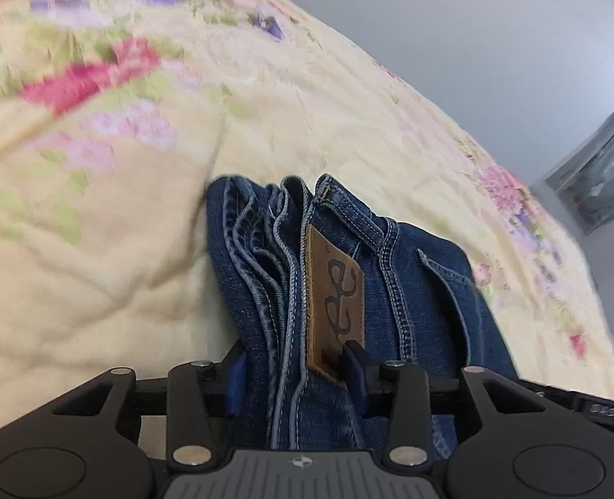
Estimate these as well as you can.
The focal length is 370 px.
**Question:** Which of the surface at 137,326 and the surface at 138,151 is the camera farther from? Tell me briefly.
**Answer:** Looks like the surface at 138,151.

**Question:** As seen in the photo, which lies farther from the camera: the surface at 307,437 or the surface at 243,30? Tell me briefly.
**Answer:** The surface at 243,30, by depth.

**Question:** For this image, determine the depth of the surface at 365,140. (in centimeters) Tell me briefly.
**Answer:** The depth is 38.4 centimetres.

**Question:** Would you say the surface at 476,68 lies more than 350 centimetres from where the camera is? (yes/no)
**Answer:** no

